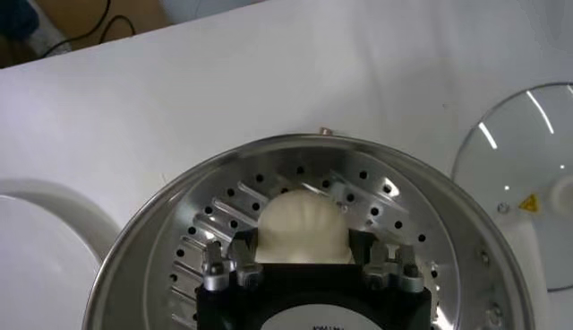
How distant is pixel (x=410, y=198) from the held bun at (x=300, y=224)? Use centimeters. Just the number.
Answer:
10.0
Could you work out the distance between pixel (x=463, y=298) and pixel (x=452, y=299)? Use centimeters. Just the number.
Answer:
1.0
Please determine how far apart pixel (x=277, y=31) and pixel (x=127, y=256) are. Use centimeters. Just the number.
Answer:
31.9
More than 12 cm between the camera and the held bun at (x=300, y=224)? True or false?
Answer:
True.
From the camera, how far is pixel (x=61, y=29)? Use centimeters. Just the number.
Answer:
102.9
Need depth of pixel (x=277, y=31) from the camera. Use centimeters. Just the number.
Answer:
39.0
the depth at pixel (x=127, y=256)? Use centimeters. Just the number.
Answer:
20.2
